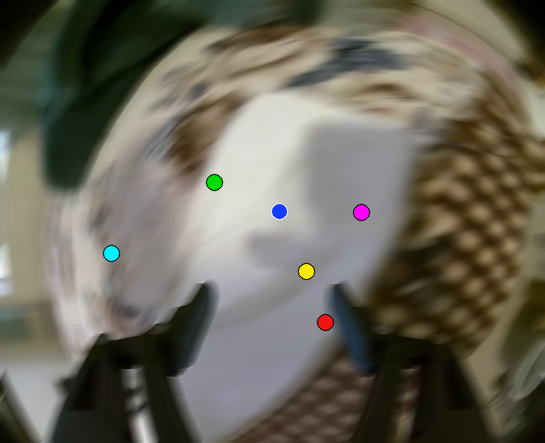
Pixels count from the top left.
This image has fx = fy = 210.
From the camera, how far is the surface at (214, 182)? ~151 mm
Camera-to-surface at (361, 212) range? ~112 mm
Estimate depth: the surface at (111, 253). ~209 mm
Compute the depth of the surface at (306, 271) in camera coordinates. ~121 mm
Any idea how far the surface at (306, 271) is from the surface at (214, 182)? ~93 mm
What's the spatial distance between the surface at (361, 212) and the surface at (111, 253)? ~278 mm
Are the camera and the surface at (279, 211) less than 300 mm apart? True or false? true
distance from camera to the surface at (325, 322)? ~114 mm
